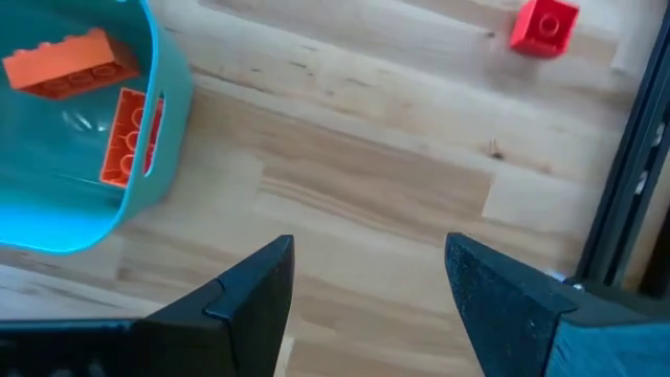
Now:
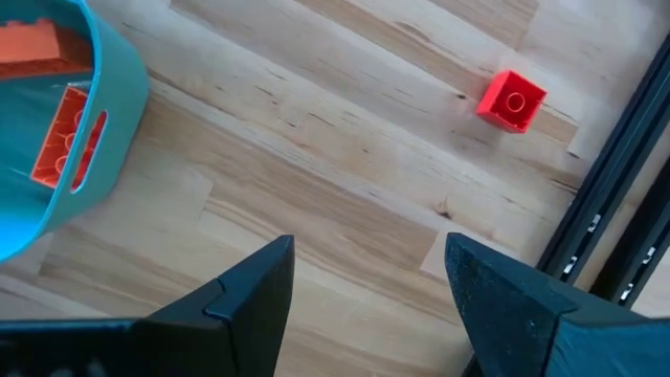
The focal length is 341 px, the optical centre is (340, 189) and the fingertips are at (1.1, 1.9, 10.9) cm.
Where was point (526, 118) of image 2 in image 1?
[563, 38]
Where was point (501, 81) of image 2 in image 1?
[531, 6]
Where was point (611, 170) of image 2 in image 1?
[666, 76]
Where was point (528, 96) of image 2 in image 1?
[560, 15]
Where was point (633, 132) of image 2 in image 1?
out of view
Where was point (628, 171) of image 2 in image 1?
out of view
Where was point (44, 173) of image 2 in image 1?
[111, 175]
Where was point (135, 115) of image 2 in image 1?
[184, 110]
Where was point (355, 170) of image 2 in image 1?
[399, 126]
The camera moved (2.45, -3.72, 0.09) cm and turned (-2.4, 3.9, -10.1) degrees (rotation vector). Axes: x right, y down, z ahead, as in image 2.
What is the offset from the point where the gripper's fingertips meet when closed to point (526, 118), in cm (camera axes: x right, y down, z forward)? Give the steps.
In image 1: (563, 38)
Lens distortion: small
Corrected for the turn = (563, 38) rotated by (2.4, -3.9, 10.1) degrees = (558, 66)
Disparity in y = 66 - 118 = -52 px
Pixels from centre = 66 - 189 = -123 px
Depth = (focal length * move down - pixels from centre * move ahead) / disparity = (341 * (-3.72) - (-123) * 0.09) / (-52) = (-1268.52 - (-11.07)) / (-52) = -1257.45 / (-52) = 24.2 cm
Right of the camera = (x - centre x) * depth / focal length = (526 - 340) * 24.2 / 341 = 13.2 cm
Down from the camera = (y - centre y) * depth / focal length = (118 - 189) * 24.2 / 341 = -5.0 cm
Offset = (right, down, depth) - fingertips = (13.2, -5.0, 24.2) - (1.1, 1.9, 10.9) = (12.1, -6.9, 13.3) cm
Would closing now pinch that exact spot? no
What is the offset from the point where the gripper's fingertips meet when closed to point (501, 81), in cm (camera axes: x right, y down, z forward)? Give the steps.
In image 1: (531, 6)
Lens distortion: small
Corrected for the turn = (531, 6) rotated by (2.4, -3.9, 10.1) degrees = (535, 29)
Disparity in y = 29 - 81 = -52 px
Pixels from centre = 29 - 189 = -160 px
Depth = (focal length * move down - pixels from centre * move ahead) / disparity = (341 * (-3.72) - (-160) * 0.09) / (-52) = (-1268.52 - (-14.4)) / (-52) = -1254.12 / (-52) = 24.1 cm
Right of the camera: about 11.5 cm
Down from the camera: about -7.8 cm
Offset = (right, down, depth) - fingertips = (11.5, -7.8, 24.1) - (1.1, 1.9, 10.9) = (10.4, -9.7, 13.2) cm
Would closing now pinch that exact spot? no
